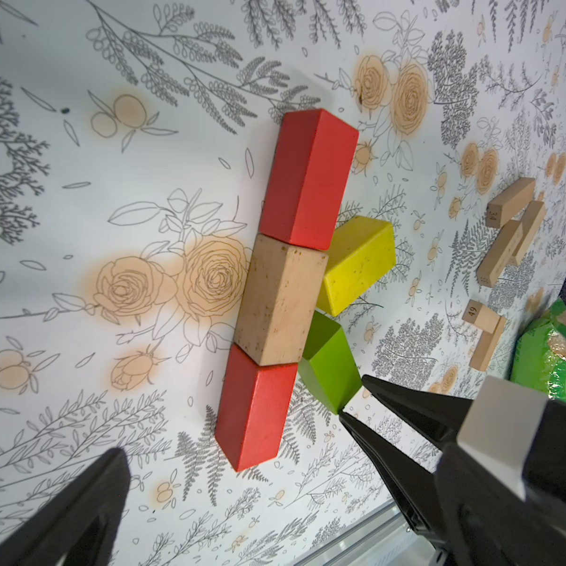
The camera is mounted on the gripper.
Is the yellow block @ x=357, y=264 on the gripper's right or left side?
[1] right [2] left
[1]
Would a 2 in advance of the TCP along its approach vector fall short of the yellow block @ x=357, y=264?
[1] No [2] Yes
[2]
